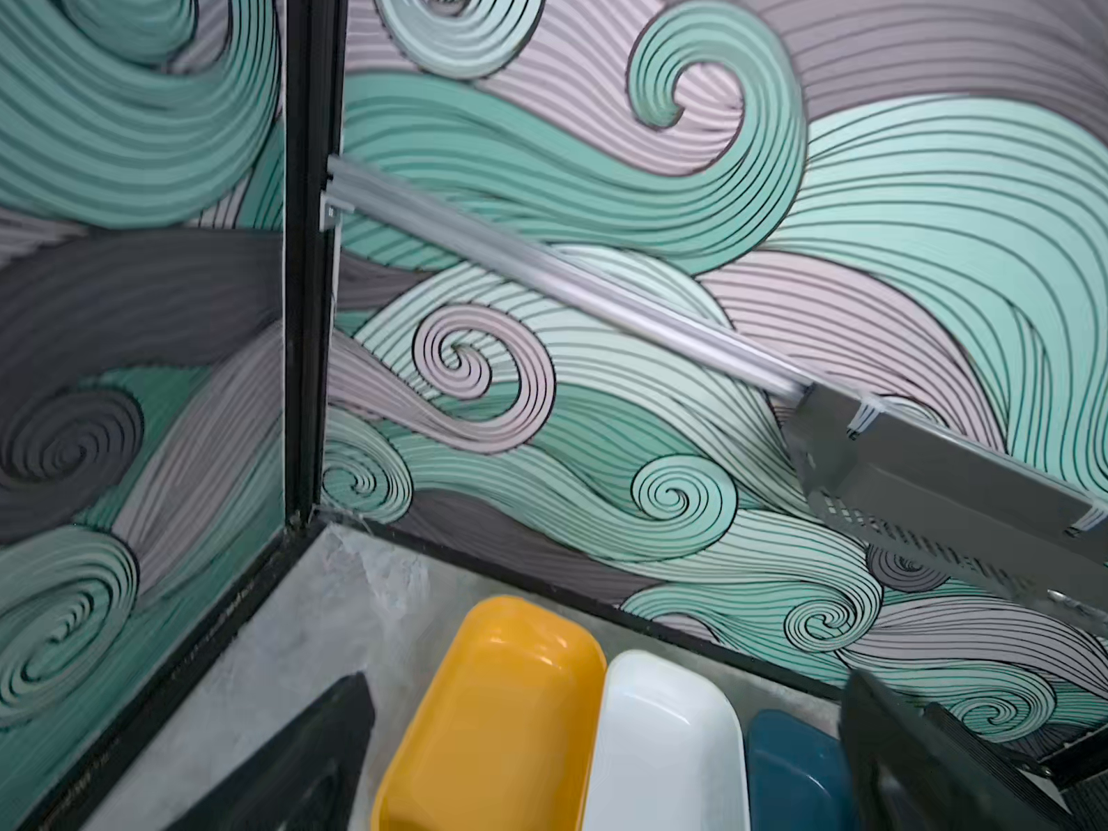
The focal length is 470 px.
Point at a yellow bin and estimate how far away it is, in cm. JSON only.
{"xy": [489, 768], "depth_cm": 44.8}
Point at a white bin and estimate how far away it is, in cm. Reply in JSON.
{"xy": [670, 771], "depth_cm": 51.1}
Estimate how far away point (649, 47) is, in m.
0.37
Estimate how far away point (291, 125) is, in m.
0.39
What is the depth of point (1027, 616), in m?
0.62
